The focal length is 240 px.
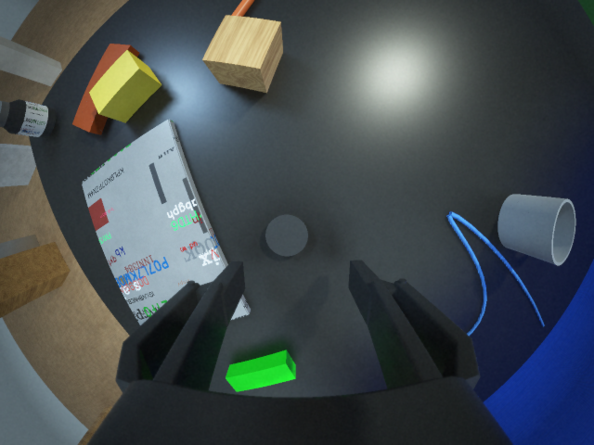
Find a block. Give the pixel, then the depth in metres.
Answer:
(262, 372), 0.195 metres

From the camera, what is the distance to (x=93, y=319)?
118.2 centimetres

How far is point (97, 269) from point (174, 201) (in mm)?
146

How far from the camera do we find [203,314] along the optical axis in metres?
0.088

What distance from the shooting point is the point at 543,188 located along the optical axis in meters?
0.194

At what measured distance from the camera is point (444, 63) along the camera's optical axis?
0.571 ft

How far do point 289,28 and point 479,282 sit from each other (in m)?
0.335

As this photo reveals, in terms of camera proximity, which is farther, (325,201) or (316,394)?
(316,394)

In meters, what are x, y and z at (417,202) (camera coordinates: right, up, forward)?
(0.109, 0.018, 0.195)

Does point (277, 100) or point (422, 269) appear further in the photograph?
point (422, 269)

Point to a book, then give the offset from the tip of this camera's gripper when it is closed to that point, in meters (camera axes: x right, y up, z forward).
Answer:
(153, 222), offset (-0.128, 0.038, 0.017)

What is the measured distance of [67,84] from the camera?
166 mm

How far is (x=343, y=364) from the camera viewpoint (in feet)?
0.718

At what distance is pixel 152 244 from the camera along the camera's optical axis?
0.615 feet

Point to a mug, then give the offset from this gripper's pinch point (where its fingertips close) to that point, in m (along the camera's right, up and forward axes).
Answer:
[536,226], offset (0.228, 0.035, -0.026)

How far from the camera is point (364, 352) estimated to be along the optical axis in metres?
0.217

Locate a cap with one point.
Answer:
(287, 235)

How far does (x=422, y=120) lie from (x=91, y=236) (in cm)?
36.6

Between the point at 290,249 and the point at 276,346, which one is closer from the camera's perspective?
the point at 290,249

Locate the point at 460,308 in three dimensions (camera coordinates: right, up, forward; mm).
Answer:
(188, -98, 213)

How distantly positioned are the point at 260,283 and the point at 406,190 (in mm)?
154
